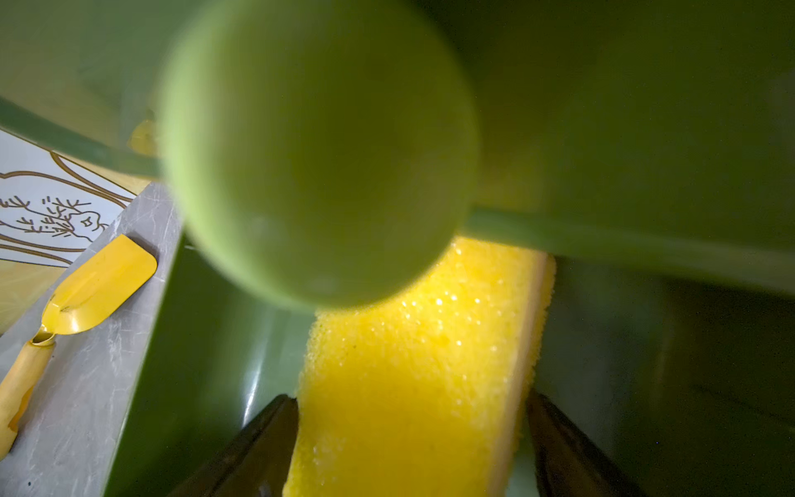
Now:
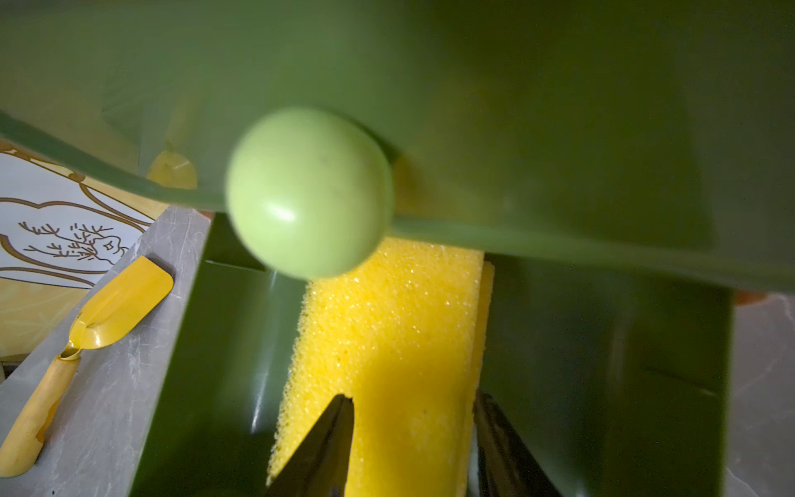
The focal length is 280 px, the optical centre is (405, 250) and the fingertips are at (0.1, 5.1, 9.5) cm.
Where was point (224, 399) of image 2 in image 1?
[209, 400]
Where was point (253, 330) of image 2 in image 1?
[242, 325]
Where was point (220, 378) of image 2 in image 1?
[204, 379]
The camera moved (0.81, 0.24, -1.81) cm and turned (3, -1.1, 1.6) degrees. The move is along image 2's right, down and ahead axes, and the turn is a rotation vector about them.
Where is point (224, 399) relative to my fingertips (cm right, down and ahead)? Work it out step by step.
In image 1: (209, 400)
Lens distortion: small
Corrected for the turn = (209, 400) rotated by (-3, 1.1, -1.6) degrees = (216, 423)
Parallax in y = 423 - 399 = 24 px
Pixels from centre = 423 - 250 = 173 px
Depth = (focal length × move down - pixels from centre × move ahead) / parallax = (280 × 0.24 - 173 × (-1.81)) / 24 = (67.2 - (-313.13)) / 24 = 380.33 / 24 = 15.8 cm
Right of the camera ≈ -10.3 cm
Down from the camera ≈ 7.9 cm
Offset = (right, down, depth) - fingertips = (-10.3, 7.9, 15.8) - (0.1, 5.1, 9.5) = (-10.4, 2.8, 6.3) cm
Would closing now pinch that exact spot? no
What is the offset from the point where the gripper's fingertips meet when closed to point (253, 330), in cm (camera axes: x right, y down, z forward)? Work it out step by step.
In image 1: (242, 325)
Lens distortion: small
Corrected for the turn = (242, 325) rotated by (-3, 1.1, -1.6) degrees = (249, 345)
Parallax in y = 345 - 330 = 15 px
Pixels from centre = 345 - 250 = 95 px
Depth = (focal length × move down - pixels from centre × move ahead) / parallax = (280 × 0.24 - 95 × (-1.81)) / 15 = (67.2 - (-171.95)) / 15 = 239.15 / 15 = 15.9 cm
Right of the camera ≈ -8.7 cm
Down from the camera ≈ 4.3 cm
Offset = (right, down, depth) - fingertips = (-8.7, 4.3, 15.9) - (0.1, 5.1, 9.5) = (-8.8, -0.8, 6.4) cm
Would closing now pinch that exact spot? no
